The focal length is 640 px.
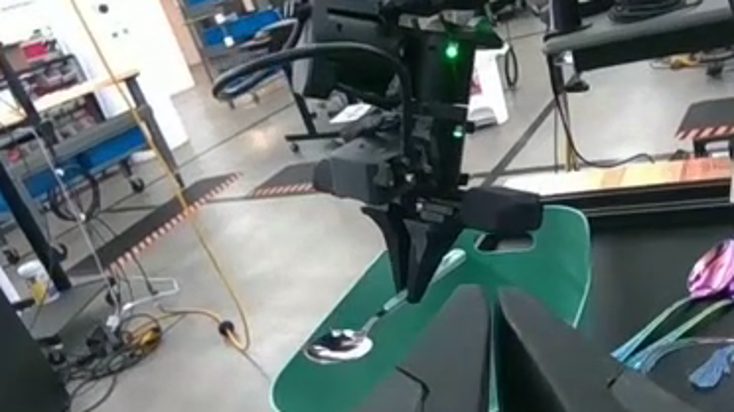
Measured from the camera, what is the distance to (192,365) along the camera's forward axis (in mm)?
2590

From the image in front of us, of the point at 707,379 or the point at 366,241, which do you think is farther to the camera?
the point at 366,241

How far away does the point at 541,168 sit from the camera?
317.8 cm

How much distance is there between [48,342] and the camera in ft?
9.717

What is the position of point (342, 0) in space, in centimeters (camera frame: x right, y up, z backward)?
(-1.6, 14.0, -43.8)

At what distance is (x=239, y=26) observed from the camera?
5645 millimetres

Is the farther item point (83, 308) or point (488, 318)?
point (83, 308)

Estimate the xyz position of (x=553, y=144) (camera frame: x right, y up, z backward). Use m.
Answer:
(1.018, 0.333, -3.395)

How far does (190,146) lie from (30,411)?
3694 mm

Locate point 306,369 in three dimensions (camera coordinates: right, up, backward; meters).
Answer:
(-0.044, -0.122, -0.486)

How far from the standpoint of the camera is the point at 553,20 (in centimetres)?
110.6

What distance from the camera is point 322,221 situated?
3.561 m

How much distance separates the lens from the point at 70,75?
5.149 meters

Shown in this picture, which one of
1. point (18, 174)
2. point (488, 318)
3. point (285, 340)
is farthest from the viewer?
point (18, 174)

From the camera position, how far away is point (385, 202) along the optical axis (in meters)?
0.446

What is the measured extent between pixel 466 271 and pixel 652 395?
55.5 centimetres

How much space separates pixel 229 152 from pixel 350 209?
235.9cm

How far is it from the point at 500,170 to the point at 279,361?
1.594 meters

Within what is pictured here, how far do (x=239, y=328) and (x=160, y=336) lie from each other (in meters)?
0.426

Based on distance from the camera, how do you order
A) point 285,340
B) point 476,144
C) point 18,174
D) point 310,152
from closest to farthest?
1. point 285,340
2. point 18,174
3. point 476,144
4. point 310,152

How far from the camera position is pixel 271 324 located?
269.9 centimetres

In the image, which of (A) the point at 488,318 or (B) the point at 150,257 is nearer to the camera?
(A) the point at 488,318

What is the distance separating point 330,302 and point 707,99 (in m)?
2.201
